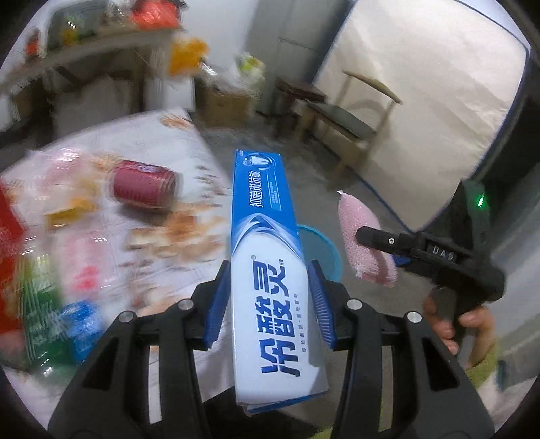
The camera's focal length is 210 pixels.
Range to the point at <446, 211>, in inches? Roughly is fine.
41 inches

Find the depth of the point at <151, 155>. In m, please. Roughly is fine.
0.34 meters

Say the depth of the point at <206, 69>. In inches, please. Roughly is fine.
53 inches

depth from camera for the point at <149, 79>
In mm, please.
1084 millimeters

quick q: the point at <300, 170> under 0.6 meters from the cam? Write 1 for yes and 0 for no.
0

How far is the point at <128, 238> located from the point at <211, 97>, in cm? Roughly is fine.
134 centimeters

